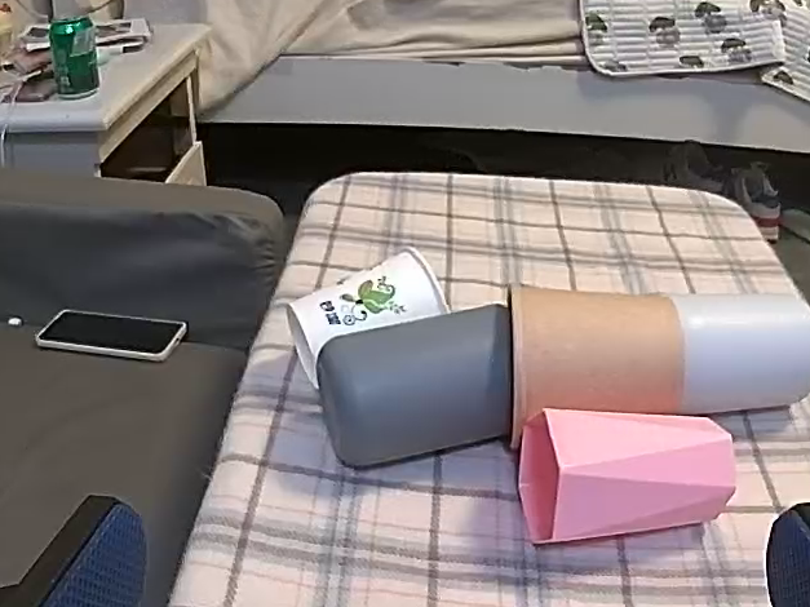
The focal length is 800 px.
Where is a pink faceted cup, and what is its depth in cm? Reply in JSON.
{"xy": [627, 477], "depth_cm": 34.8}
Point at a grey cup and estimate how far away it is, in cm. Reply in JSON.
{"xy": [411, 385], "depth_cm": 39.6}
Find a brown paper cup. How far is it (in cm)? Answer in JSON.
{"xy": [592, 350], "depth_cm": 39.3}
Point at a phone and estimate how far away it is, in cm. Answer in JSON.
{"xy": [110, 333], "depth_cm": 81.3}
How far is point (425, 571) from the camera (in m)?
0.359
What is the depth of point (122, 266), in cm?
81.8
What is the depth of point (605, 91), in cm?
147.8
